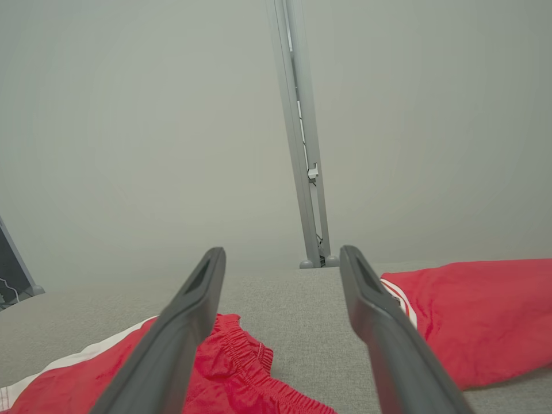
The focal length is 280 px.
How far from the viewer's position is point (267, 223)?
75.4 centimetres

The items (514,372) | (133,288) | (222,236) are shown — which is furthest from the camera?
(222,236)

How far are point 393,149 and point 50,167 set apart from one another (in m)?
0.921

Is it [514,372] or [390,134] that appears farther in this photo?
[390,134]

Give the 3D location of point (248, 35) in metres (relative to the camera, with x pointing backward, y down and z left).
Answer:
(-0.631, -0.390, 0.062)

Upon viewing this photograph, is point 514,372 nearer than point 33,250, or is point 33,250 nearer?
point 514,372

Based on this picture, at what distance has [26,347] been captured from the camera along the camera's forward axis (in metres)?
0.402

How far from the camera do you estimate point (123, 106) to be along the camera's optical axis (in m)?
0.710

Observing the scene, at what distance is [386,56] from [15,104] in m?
0.958

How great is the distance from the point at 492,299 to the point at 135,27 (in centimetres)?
84.5

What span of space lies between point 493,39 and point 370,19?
250 mm

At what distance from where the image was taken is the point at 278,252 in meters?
0.774

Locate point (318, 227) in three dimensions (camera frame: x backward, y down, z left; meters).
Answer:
(-0.749, 0.057, -0.114)

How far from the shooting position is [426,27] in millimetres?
569

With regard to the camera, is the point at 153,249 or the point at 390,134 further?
the point at 153,249

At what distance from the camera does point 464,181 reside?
643mm

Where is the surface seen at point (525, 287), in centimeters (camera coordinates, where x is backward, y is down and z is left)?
(-27.3, 8.1, -25.0)

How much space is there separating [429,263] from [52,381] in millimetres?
486

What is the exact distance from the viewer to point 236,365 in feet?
0.762

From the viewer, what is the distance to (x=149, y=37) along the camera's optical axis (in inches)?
25.82

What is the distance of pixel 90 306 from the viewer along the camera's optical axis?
492mm

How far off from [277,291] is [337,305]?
3.82 inches

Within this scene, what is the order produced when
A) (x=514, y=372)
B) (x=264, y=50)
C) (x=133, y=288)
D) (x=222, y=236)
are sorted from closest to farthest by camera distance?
1. (x=514, y=372)
2. (x=133, y=288)
3. (x=264, y=50)
4. (x=222, y=236)
